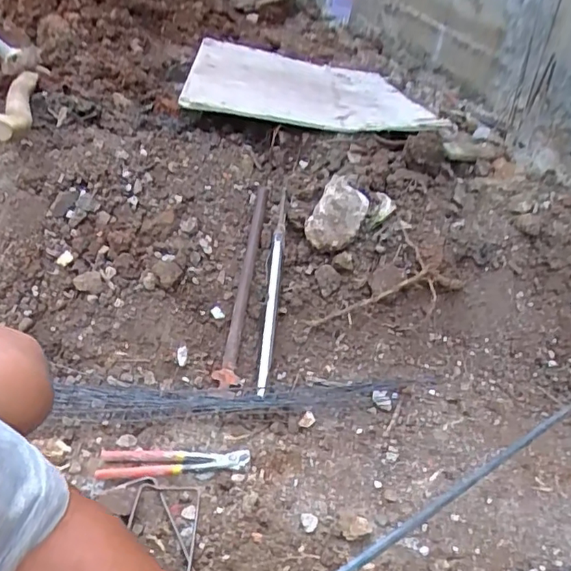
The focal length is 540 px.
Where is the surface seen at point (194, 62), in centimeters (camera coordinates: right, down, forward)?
(-25.1, -61.6, 148.6)

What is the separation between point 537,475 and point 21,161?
1.038 m

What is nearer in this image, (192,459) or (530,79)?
(192,459)

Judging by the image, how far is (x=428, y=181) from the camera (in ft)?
3.652

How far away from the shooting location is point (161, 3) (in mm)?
1780

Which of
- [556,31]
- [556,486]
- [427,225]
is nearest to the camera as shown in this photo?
[556,486]

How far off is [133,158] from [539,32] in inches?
66.84

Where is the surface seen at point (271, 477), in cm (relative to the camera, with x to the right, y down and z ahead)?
(-2.1, 28.5, 79.7)

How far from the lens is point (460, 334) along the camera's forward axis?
1.019m

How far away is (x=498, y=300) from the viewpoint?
1049 mm

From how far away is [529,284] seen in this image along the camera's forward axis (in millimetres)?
1056

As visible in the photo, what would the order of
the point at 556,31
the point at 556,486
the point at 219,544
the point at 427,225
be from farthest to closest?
the point at 556,31 → the point at 427,225 → the point at 556,486 → the point at 219,544

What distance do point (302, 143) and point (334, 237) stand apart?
11.86 inches

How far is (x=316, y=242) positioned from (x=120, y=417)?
470 mm

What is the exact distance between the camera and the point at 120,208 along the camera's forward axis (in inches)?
39.83

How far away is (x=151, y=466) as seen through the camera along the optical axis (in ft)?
2.609

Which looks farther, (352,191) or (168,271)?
(352,191)

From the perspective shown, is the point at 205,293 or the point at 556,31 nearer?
the point at 205,293

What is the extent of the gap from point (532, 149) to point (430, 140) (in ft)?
3.890

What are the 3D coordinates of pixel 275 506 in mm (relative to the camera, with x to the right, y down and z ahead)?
(-14, 308, 749)

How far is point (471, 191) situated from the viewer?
112.9cm

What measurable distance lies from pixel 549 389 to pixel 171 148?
2.853 ft

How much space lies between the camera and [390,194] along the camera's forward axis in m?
1.114
